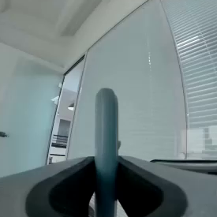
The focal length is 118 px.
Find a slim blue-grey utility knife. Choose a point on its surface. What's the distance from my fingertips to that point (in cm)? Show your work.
Where the fingertips would meet: at (111, 154), depth ≈ 11.0 cm
Slim blue-grey utility knife: at (107, 138), depth ≈ 9.8 cm
Ahead = object depth − fingertip depth = 9.8 − 11.0 = -1.2 cm
Right of the fingertips ≈ -0.5 cm
Down from the fingertips ≈ -2.1 cm
Straight-line distance = √(ahead² + right² + down²) = √((-1.2)² + (-0.5)² + (-2.1)²) = 2.5 cm
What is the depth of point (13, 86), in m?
1.764
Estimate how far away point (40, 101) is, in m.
2.026
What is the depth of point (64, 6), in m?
2.108
